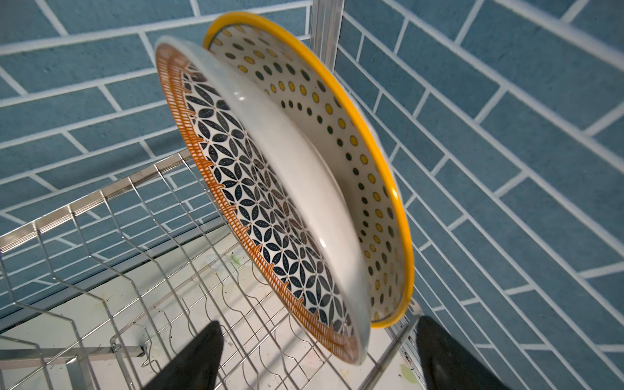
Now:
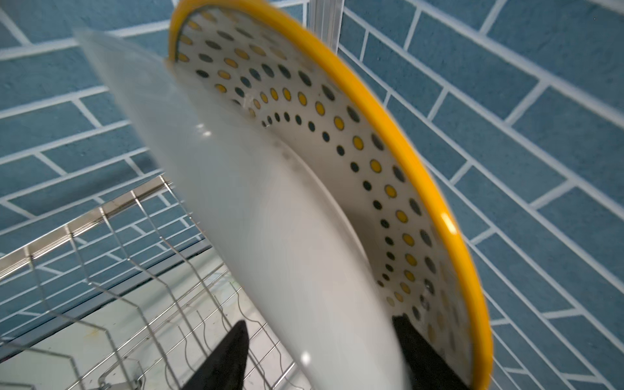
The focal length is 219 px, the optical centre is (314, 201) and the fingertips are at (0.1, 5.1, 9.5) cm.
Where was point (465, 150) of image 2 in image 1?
[443, 145]
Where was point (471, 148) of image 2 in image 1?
[448, 143]
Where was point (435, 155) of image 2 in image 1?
[419, 149]
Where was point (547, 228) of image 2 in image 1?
[507, 214]
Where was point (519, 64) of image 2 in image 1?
[485, 71]
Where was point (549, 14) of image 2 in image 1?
[506, 31]
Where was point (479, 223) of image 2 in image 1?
[454, 210]
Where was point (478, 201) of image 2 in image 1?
[453, 191]
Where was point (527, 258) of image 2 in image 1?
[493, 241]
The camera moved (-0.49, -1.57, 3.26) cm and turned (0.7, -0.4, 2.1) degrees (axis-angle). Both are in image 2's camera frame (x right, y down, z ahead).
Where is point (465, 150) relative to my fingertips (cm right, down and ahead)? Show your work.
Same point in image 1: (443, 145)
Lens distortion: small
Corrected for the turn = (443, 145) rotated by (-0.7, 0.4, -2.1) degrees = (443, 143)
Shift in x = 443 - 465 = -22 px
Pixels from centre = 443 - 314 = 129 px
Depth = (focal length · move right - pixels from centre · move ahead) / shift = (219 · (-0.49) - 129 · 3.26) / (-22) = (-107.31 - 420.54) / (-22) = -527.85 / (-22) = 24.0 cm
Right of the camera ≈ 16.5 cm
Down from the camera ≈ -5.2 cm
Offset = (right, down, depth) - fingertips = (16.5, -5.2, 24.0) - (0.1, 5.1, 9.5) = (16.4, -10.3, 14.5) cm
Between the fingers? no
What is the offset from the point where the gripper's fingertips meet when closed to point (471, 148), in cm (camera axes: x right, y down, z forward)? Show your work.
Same point in image 1: (448, 143)
Lens distortion: small
Corrected for the turn = (448, 143) rotated by (-0.7, 0.4, -2.1) degrees = (447, 141)
Shift in x = 447 - 471 = -24 px
Pixels from centre = 447 - 314 = 133 px
Depth = (focal length · move right - pixels from centre · move ahead) / shift = (219 · (-0.49) - 133 · 3.26) / (-24) = (-107.31 - 433.58) / (-24) = -540.89 / (-24) = 22.5 cm
Right of the camera ≈ 16.1 cm
Down from the camera ≈ -5.1 cm
Offset = (right, down, depth) - fingertips = (16.1, -5.1, 22.5) - (0.1, 5.1, 9.5) = (16.0, -10.2, 13.0) cm
Between the fingers? no
